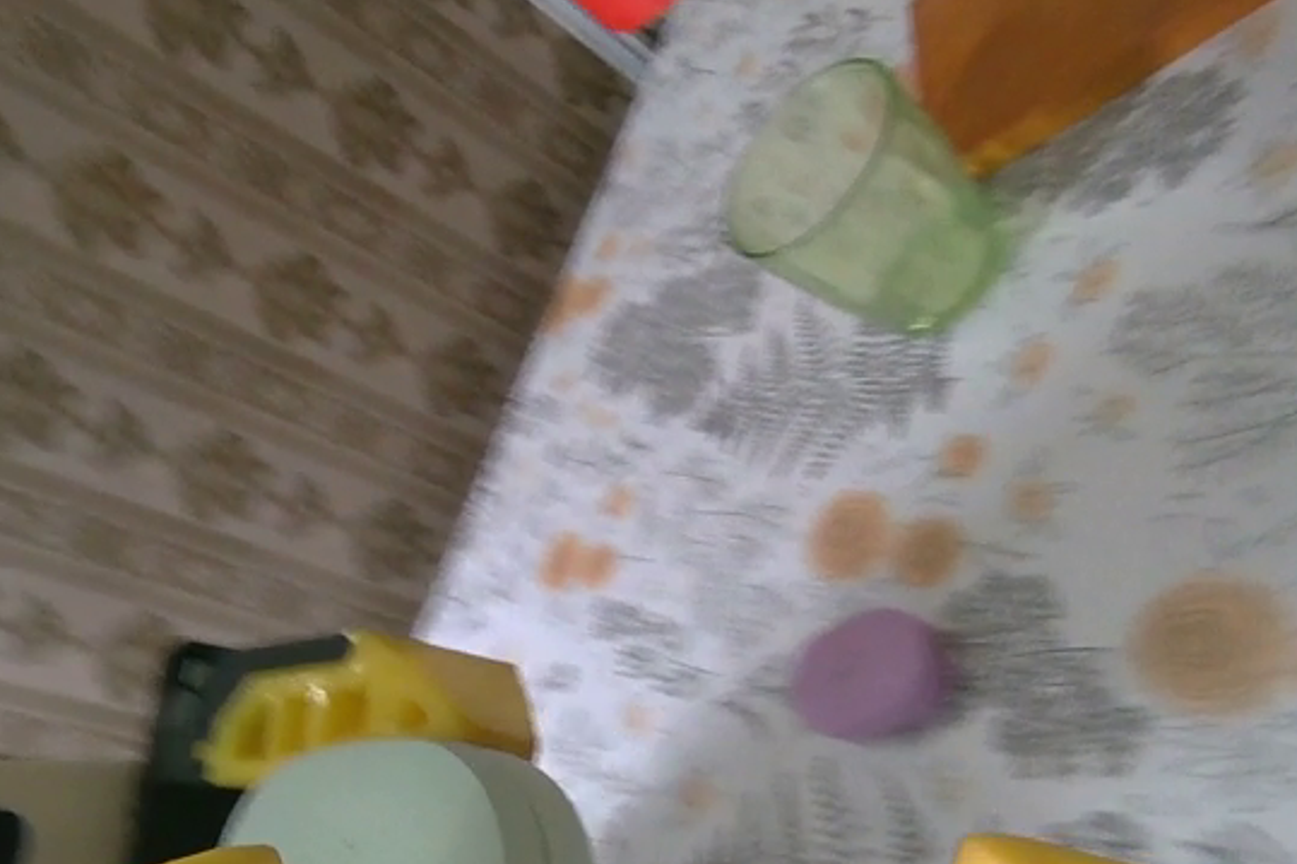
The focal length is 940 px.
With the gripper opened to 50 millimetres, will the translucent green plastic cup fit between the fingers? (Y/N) N
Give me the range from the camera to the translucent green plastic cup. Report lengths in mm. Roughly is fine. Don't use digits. Three hundred twenty-seven millimetres
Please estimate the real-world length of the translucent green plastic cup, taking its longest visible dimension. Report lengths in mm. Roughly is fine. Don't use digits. One hundred eleven millimetres
